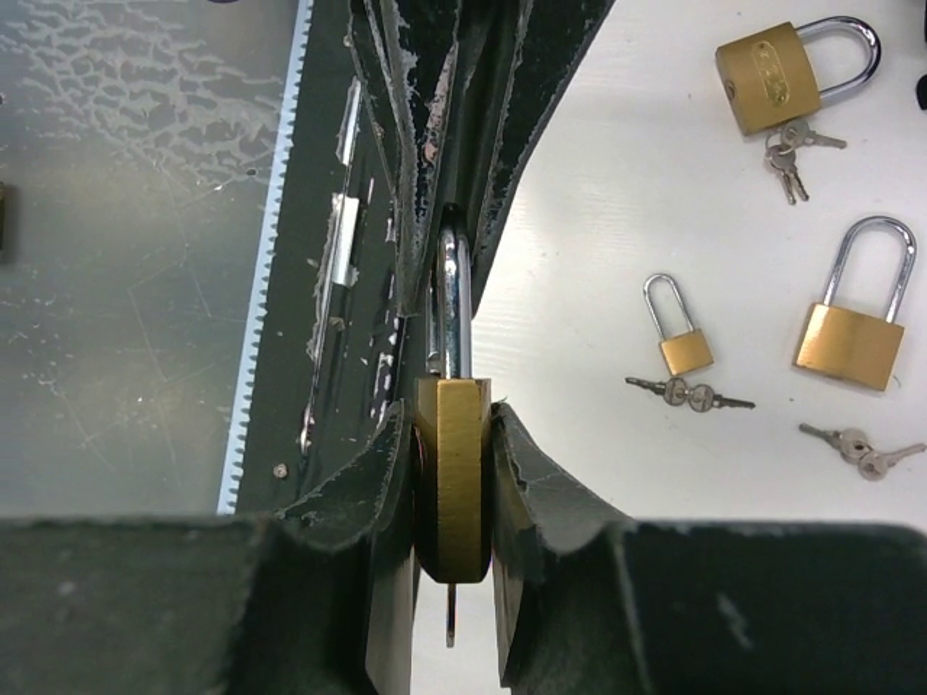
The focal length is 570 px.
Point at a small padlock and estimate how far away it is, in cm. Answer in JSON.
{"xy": [687, 354], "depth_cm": 39.0}
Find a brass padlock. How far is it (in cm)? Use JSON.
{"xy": [850, 346], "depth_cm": 36.9}
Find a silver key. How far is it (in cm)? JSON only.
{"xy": [797, 133], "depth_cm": 39.2}
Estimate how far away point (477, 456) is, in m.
0.110
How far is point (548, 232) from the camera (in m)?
0.425
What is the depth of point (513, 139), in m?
0.108
